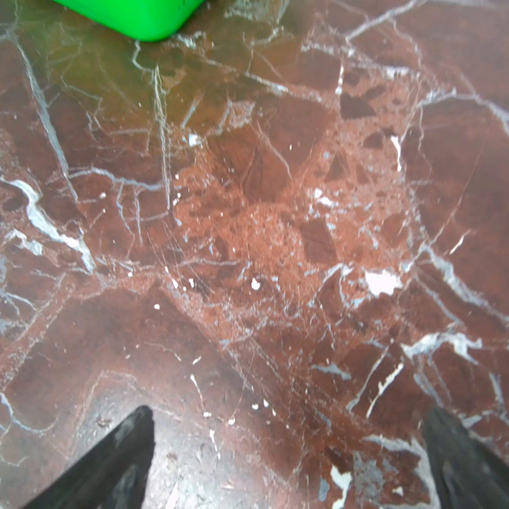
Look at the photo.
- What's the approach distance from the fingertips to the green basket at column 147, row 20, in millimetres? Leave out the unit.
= 245
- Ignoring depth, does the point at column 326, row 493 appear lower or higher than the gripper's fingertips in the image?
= lower
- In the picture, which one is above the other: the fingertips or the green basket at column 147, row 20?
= the green basket at column 147, row 20
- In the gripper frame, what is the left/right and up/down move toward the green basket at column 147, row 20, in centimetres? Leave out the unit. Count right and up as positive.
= [-11.4, 14.6]
